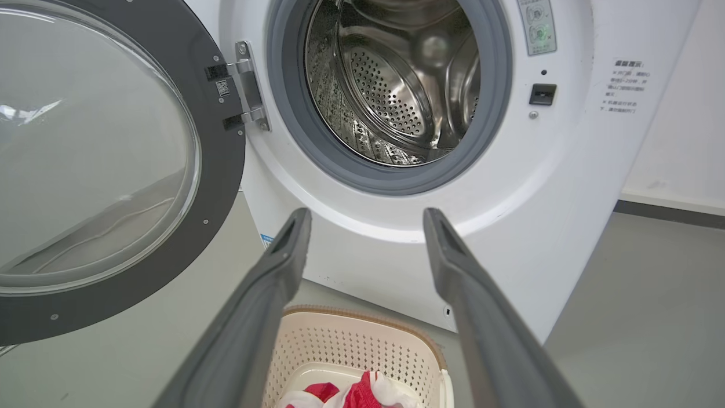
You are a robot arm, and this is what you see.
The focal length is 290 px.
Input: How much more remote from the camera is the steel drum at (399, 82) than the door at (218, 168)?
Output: ~27.9 cm.
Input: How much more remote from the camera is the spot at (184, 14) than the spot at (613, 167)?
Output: ~6.7 cm.
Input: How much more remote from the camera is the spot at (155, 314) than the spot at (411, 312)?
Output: ~11.1 cm.
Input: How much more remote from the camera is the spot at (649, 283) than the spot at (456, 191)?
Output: ~23.2 cm.
